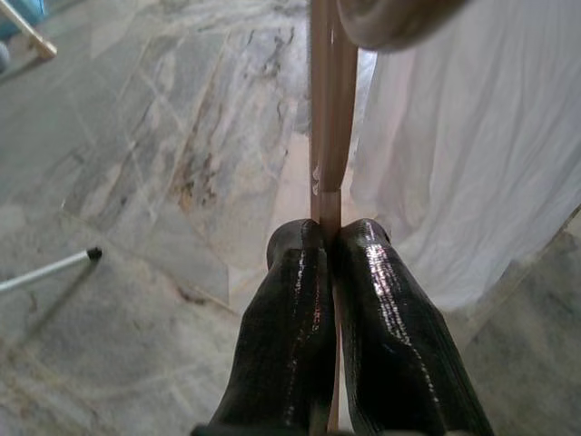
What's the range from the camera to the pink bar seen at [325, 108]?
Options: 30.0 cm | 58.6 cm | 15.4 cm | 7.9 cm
7.9 cm
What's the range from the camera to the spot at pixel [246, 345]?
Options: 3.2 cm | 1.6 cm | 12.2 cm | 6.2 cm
6.2 cm
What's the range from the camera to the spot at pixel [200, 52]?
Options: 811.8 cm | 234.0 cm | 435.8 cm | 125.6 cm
125.6 cm
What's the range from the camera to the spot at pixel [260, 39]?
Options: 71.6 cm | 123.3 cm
123.3 cm
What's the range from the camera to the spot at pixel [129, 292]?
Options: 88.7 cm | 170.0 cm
88.7 cm
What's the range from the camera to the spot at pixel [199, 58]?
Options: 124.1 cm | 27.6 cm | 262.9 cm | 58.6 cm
124.1 cm
